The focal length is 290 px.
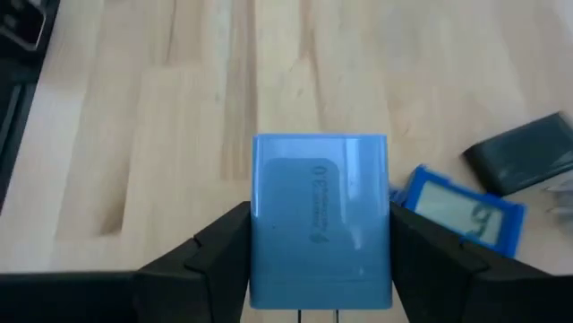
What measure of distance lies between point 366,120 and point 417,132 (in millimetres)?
35

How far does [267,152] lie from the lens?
90 mm

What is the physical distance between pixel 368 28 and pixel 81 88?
0.786 feet

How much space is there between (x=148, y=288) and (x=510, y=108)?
23.9 centimetres

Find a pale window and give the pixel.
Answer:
(462, 216)

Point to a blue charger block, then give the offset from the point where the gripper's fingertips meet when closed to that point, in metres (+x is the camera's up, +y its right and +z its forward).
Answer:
(320,218), offset (0.002, -0.001, -0.022)

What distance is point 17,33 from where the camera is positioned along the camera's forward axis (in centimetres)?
22.5

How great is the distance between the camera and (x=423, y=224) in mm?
81

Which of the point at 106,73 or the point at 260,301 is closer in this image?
the point at 260,301

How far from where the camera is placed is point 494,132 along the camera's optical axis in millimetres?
191

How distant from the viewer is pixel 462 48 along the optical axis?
0.215m

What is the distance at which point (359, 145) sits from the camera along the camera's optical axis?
91 millimetres

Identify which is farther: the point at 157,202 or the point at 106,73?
the point at 106,73

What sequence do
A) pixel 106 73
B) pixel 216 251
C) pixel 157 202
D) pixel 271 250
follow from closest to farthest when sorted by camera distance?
pixel 216 251, pixel 271 250, pixel 157 202, pixel 106 73

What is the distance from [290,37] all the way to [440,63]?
117 mm

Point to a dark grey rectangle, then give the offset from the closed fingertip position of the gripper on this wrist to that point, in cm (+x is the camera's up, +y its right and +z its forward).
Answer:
[526, 157], offset (2.1, 13.1, 5.9)

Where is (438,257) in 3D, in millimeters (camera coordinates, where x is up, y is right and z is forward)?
(-23, 36, 68)

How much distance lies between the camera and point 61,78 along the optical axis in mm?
241

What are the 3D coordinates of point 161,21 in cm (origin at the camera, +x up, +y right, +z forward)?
(12.4, -11.2, 25.4)

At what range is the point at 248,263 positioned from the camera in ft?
0.296
